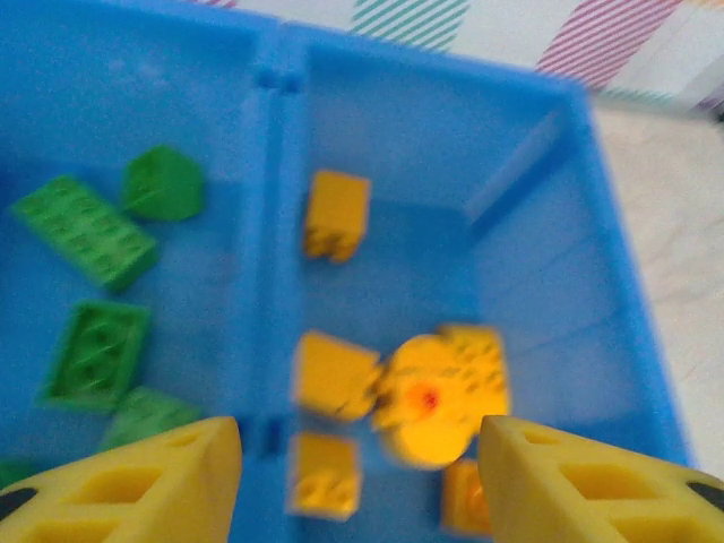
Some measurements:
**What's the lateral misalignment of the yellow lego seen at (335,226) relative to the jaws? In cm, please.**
Left: 1.2cm.

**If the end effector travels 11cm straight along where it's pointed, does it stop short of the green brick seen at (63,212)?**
Yes.

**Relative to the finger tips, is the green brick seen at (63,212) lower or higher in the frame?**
Higher.

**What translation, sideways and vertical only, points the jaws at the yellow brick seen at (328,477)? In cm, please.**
Left: 1.3cm, then down: 10.0cm.

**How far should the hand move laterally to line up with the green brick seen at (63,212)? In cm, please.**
Left: 15.1cm.

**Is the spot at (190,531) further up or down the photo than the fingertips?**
Down.

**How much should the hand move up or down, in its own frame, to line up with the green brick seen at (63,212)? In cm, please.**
Up: 0.1cm.

